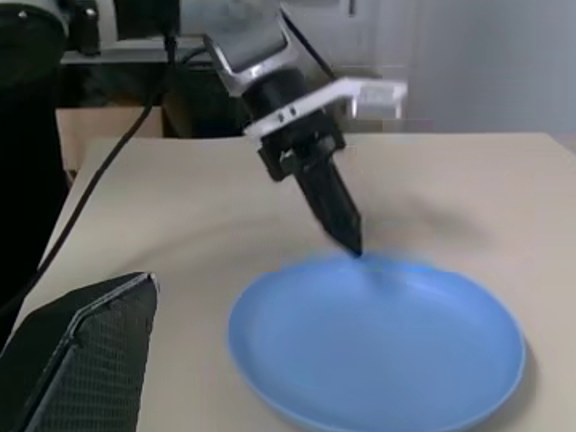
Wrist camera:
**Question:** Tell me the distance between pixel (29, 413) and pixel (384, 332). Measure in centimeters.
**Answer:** 37.8

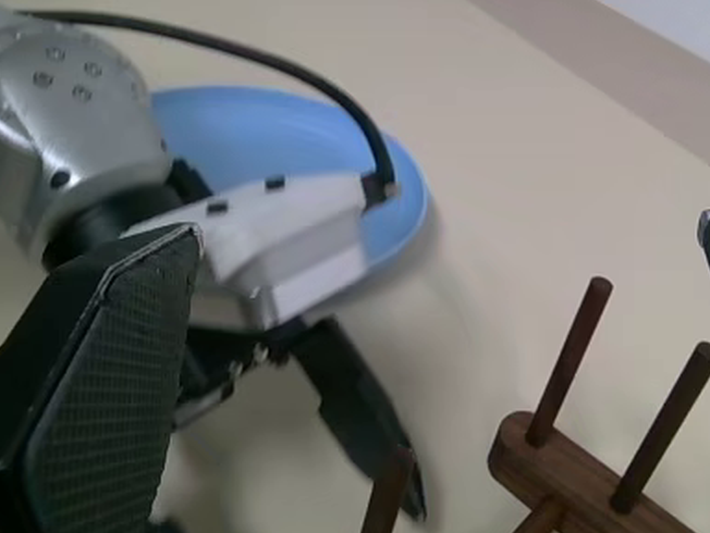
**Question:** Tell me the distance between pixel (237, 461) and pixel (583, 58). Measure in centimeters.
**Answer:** 54.9

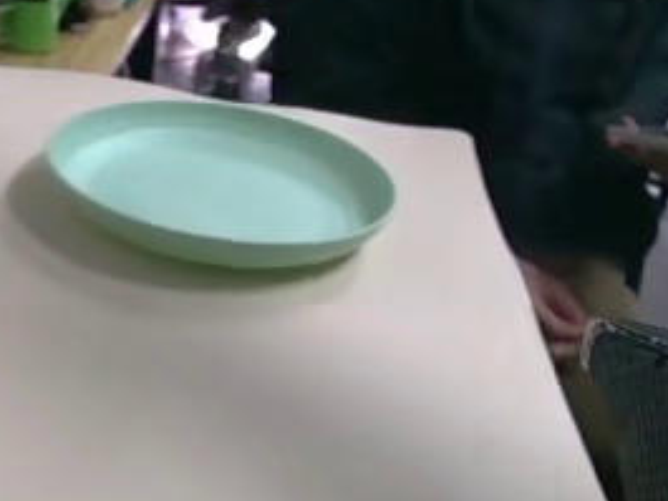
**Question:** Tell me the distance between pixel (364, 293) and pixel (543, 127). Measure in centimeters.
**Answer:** 50.8

